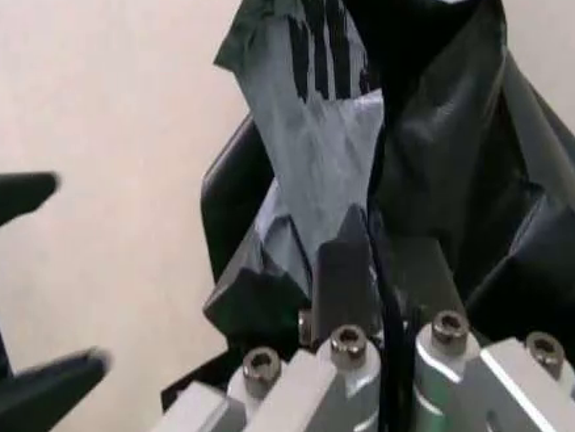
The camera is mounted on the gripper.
**closest to cam between the point at (537, 426) and the point at (55, 97)?
(A) the point at (55, 97)
(B) the point at (537, 426)**
B

**closest to cam between the point at (22, 302) and the point at (529, 37)?
(A) the point at (529, 37)
(B) the point at (22, 302)**
A

**closest to cam between the point at (116, 79) and the point at (531, 7)?
(A) the point at (531, 7)
(B) the point at (116, 79)**
A

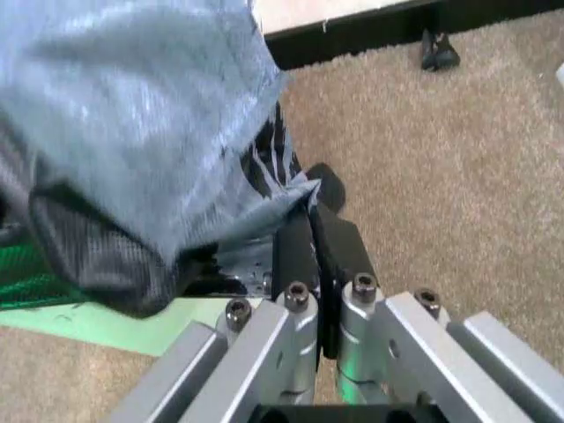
**closest to cam between the point at (300, 307) and the point at (411, 77)?
(A) the point at (411, 77)
(B) the point at (300, 307)**
B

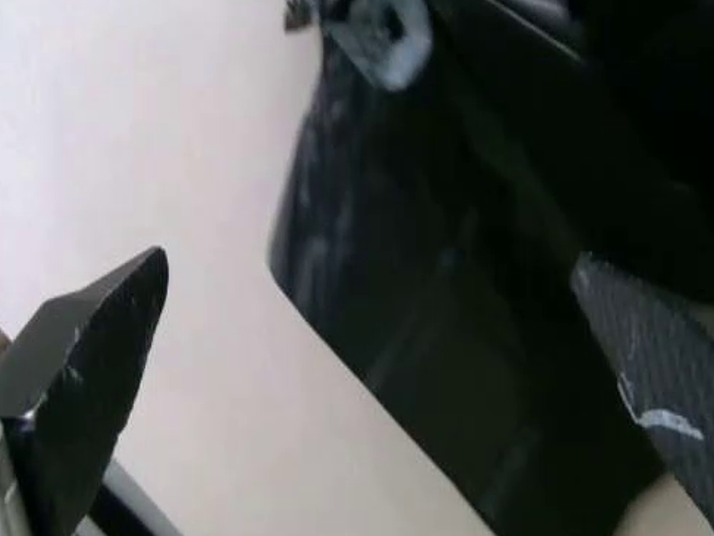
**closest to cam between the point at (340, 532) and the bag at (497, 237)?
(A) the bag at (497, 237)
(B) the point at (340, 532)**
A

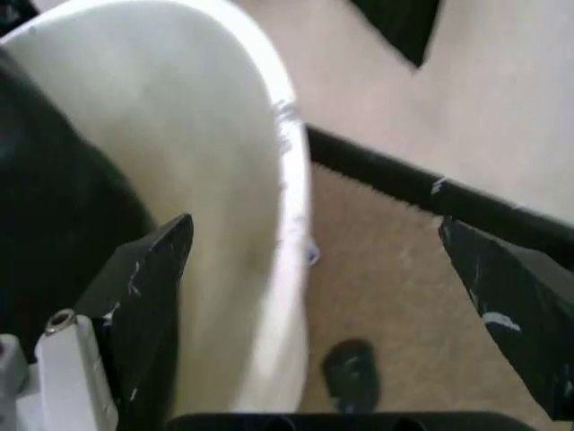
**closest to cam between the point at (534, 136) and the point at (231, 155)?
(A) the point at (534, 136)
(B) the point at (231, 155)**
B

